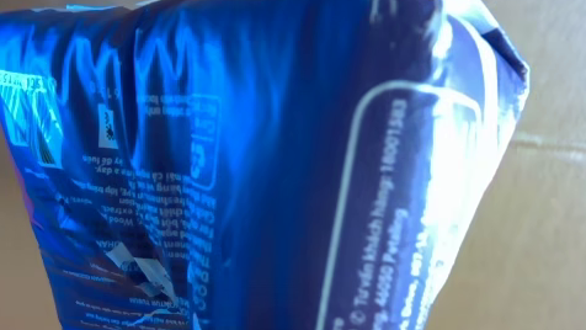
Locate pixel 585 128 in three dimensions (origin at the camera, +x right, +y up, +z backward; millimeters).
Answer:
(163, 20, -220)

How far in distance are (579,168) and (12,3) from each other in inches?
12.43

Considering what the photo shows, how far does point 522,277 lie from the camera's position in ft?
0.898

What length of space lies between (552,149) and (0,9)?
11.76 inches

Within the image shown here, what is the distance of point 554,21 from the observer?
194 millimetres

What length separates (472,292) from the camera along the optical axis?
0.916 ft

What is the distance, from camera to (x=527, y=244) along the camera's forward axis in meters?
0.259

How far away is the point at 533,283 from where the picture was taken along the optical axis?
27.7cm

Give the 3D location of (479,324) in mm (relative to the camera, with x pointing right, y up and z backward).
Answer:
(142, -121, -296)

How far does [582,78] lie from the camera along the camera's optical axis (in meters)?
0.206

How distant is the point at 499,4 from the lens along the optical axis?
0.190 meters

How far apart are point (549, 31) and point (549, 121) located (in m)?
0.050

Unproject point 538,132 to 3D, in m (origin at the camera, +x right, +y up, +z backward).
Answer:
(0.137, 0.018, -0.221)

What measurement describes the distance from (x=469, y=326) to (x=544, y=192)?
0.403 feet

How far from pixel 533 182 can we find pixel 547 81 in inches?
2.45

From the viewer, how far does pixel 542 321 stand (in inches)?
11.69

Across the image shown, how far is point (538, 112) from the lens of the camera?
0.216 metres
